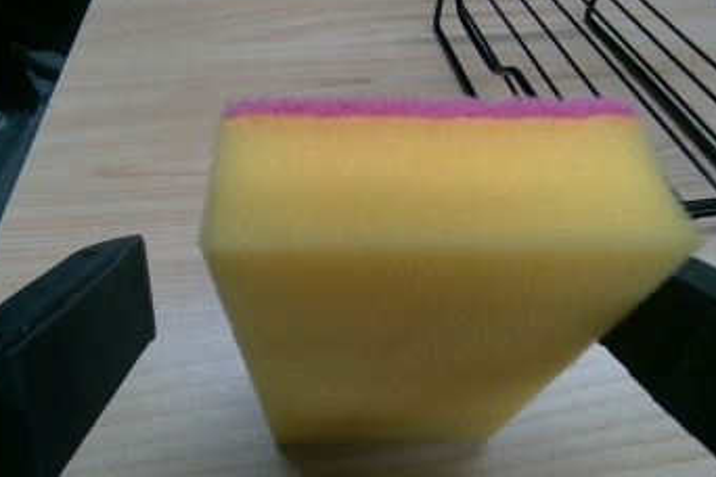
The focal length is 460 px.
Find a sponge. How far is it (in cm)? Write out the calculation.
Pixel: (440, 235)
Edges: (210, 269), (675, 269)
Span in pixels = 675 - 210 = 465 px
Physical span ~ 6.7 cm
Depth = focal length * physical span / span in pixels = 460 * 6.7 / 465 = 6.6 cm
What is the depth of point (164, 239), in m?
0.192
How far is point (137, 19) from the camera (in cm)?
29.9
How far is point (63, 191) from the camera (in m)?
0.208
